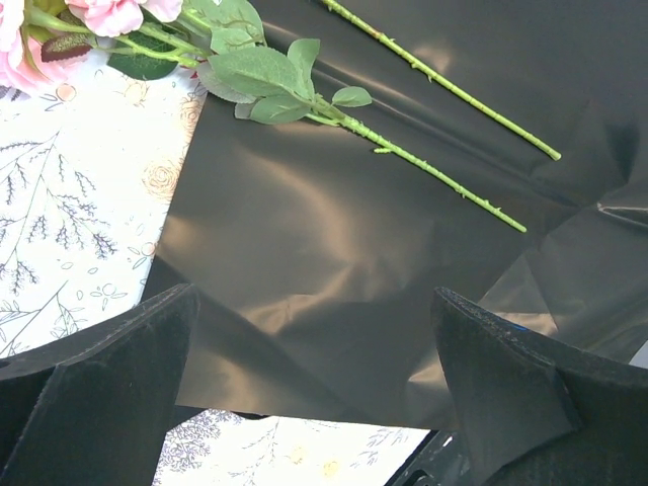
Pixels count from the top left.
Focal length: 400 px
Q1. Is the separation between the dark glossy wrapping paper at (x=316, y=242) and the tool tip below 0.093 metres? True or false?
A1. False.

